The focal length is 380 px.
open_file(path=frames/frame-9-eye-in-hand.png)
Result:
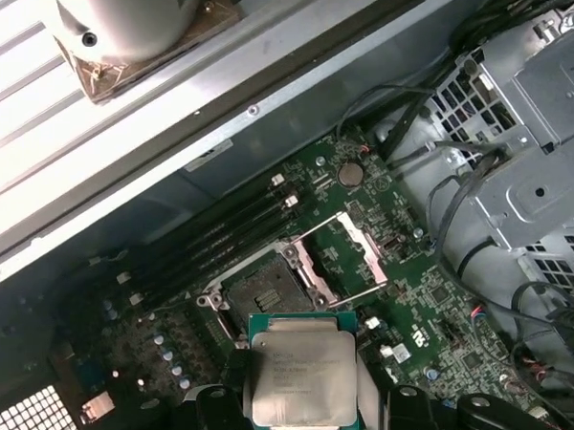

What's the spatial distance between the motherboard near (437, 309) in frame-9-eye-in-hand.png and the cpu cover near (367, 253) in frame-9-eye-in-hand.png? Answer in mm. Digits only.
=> 74
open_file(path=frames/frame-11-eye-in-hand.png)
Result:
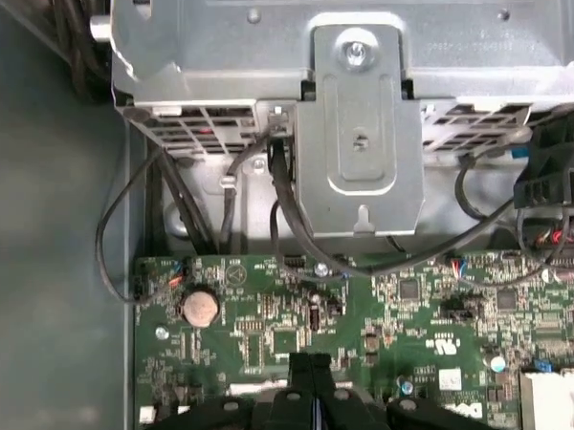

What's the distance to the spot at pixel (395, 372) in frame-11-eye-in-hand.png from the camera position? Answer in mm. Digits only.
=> 220
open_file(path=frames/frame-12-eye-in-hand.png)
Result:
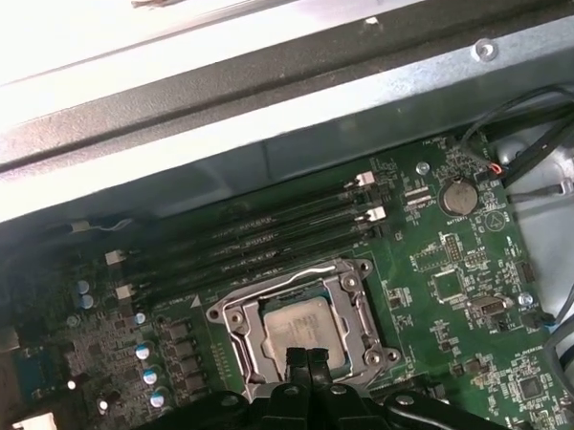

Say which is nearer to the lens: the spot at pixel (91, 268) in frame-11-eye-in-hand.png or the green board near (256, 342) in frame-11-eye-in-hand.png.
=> spot at pixel (91, 268) in frame-11-eye-in-hand.png
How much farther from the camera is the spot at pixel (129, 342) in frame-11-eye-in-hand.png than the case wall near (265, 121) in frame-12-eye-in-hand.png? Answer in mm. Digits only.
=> 134
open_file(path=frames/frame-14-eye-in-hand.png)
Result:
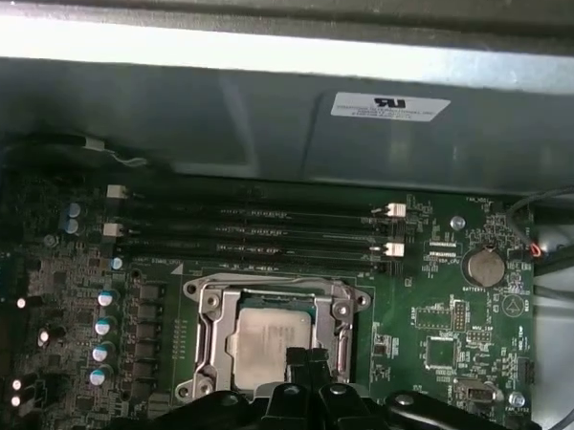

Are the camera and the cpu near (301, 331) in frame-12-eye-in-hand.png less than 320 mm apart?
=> Yes.
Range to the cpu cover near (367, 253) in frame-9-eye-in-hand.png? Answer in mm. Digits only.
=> 312
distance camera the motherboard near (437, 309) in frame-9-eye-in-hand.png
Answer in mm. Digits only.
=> 310
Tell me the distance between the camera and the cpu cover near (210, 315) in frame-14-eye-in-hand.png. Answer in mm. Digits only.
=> 205
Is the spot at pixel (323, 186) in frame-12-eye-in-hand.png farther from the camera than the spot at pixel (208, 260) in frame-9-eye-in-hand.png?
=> No.
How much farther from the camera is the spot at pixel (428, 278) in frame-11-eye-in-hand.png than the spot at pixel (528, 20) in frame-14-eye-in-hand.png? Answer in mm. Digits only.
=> 159
